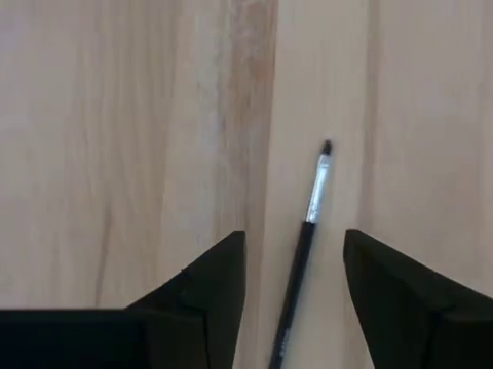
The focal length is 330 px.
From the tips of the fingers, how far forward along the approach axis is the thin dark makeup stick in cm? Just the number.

2.3

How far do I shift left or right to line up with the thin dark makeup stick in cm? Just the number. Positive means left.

-0.7

